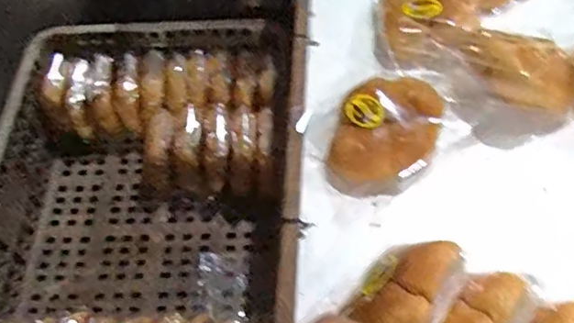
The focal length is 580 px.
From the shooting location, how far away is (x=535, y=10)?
704 mm

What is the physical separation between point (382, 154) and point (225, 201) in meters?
0.405

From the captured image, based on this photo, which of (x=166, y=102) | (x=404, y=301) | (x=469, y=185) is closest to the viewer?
(x=404, y=301)

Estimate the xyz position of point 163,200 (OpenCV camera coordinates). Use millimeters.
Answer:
(-201, 65, 942)

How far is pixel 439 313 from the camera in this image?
417 millimetres

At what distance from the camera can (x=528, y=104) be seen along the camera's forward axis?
612 millimetres

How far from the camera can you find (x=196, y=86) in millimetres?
936

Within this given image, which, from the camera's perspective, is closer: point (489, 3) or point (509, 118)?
point (509, 118)

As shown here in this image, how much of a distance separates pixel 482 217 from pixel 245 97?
44.9 centimetres

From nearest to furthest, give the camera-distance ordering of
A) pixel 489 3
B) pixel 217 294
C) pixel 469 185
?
pixel 469 185
pixel 489 3
pixel 217 294

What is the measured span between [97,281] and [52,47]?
374 millimetres

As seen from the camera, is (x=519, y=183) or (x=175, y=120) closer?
(x=519, y=183)

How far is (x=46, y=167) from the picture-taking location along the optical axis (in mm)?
979

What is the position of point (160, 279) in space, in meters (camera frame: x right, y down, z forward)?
(-0.192, 0.181, 0.870)

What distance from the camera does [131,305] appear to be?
852 millimetres

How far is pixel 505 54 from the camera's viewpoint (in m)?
0.600

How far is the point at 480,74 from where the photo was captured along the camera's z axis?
24.01 inches

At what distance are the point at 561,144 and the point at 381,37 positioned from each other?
0.228m

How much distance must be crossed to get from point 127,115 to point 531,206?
0.665 meters

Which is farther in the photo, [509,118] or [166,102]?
[166,102]

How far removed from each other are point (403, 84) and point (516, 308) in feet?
0.897

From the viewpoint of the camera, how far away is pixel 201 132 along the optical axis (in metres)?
0.874

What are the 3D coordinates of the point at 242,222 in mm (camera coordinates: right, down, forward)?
(-69, 97, 899)
